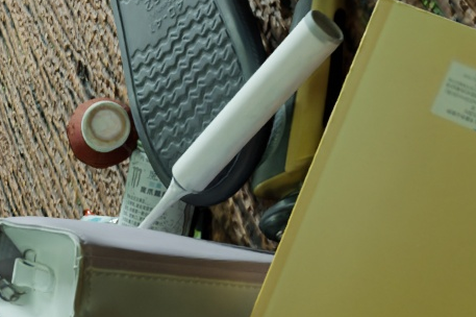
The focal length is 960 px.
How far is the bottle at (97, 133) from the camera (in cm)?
76.9
